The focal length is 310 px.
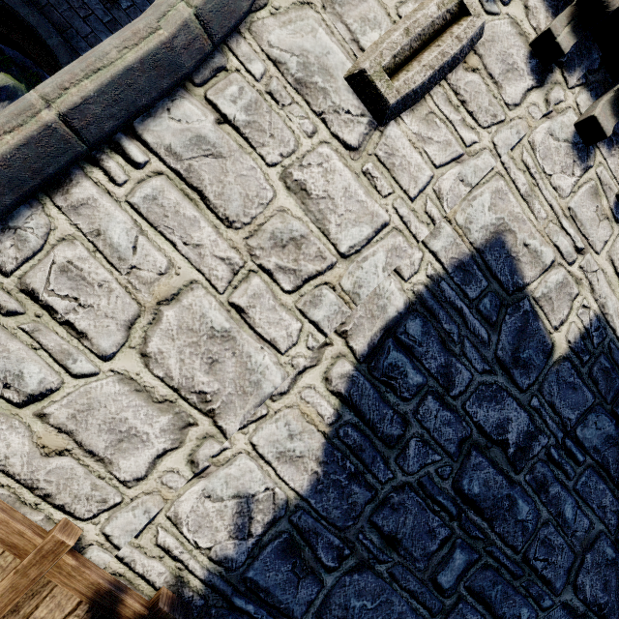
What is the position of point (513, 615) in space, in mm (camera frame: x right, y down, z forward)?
(2286, 3437, 3475)

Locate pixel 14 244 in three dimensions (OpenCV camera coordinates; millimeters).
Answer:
(-2055, -454, 2152)

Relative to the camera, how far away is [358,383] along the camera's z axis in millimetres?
2898

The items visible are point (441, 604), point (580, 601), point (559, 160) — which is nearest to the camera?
point (441, 604)

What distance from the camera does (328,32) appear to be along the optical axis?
8.82 ft

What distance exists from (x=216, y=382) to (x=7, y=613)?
198 centimetres

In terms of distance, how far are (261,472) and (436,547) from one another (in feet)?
6.79

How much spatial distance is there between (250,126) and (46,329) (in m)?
2.19

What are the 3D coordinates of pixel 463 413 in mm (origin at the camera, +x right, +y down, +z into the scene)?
(1604, 1081, 3219)

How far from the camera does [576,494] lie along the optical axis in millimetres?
3674

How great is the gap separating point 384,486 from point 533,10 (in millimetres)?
5131

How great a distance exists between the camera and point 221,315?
2529mm

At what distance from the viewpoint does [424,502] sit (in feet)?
10.3

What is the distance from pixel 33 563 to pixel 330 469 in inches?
86.2

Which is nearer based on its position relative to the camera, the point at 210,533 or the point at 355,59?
the point at 210,533

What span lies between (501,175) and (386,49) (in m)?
1.69

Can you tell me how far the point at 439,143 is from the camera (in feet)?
9.87

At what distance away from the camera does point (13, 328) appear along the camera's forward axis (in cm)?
217

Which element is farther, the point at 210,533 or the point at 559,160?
the point at 559,160

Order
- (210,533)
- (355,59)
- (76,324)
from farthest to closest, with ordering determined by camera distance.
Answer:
(355,59), (210,533), (76,324)

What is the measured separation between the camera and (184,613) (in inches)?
93.8

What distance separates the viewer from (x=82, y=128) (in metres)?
2.12

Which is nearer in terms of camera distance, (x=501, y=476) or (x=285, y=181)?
(x=285, y=181)
